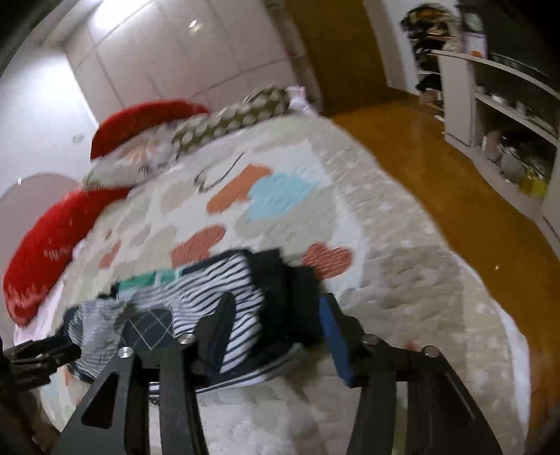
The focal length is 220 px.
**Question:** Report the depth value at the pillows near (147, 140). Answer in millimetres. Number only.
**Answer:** 678

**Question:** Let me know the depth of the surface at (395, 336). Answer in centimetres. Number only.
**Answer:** 12.0

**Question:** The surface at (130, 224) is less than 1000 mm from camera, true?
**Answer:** Yes.

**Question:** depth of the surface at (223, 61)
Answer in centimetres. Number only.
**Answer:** 140.8

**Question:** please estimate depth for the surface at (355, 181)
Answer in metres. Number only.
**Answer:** 0.244

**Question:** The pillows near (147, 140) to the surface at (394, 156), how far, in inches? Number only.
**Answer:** 55.0

